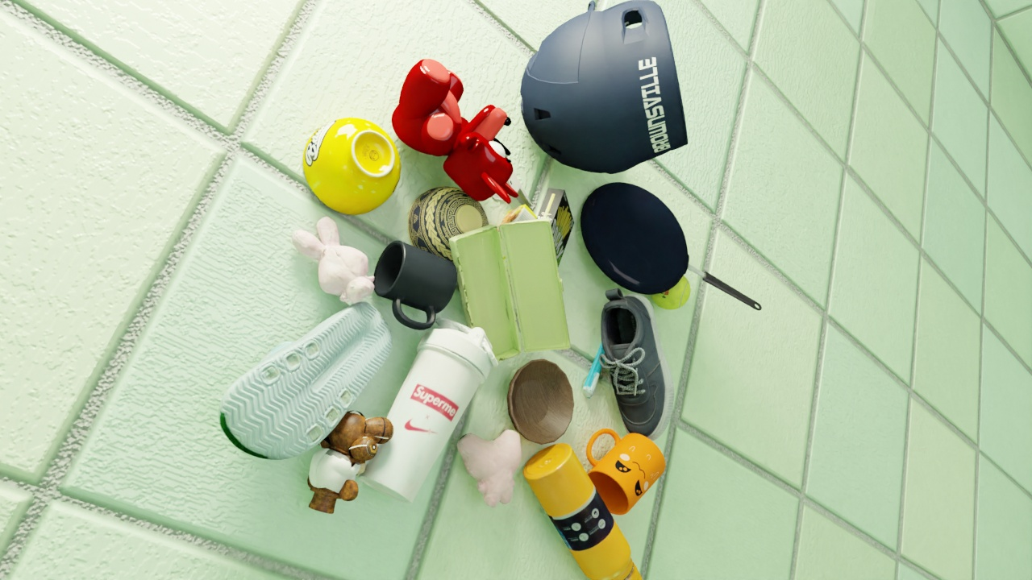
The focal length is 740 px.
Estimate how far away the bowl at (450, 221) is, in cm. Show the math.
Edge pixels: (415, 246), (468, 195)
True span: about 9.6 cm
Span in pixels = sqrt((468 - 415)^2 + (246 - 195)^2) = 74 px
Distance from the camera = focal length * true span / span in pixels = 740 * 9.6 / 74 = 96.0 cm
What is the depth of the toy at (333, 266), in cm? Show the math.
Edge pixels: (318, 220), (367, 300)
True span: about 10.9 cm
Span in pixels = sqrt((367 - 318)^2 + (300 - 220)^2) = 94 px
Distance from the camera = focal length * true span / span in pixels = 740 * 10.9 / 94 = 85.8 cm
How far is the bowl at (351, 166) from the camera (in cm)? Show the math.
Edge pixels: (302, 165), (401, 165)
True span: about 11.9 cm
Span in pixels = 401 - 302 = 99 px
Distance from the camera = focal length * true span / span in pixels = 740 * 11.9 / 99 = 88.9 cm
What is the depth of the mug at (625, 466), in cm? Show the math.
Edge pixels: (613, 430), (613, 514)
True span: about 12.4 cm
Span in pixels = 514 - 430 = 84 px
Distance from the camera = focal length * true span / span in pixels = 740 * 12.4 / 84 = 109.2 cm
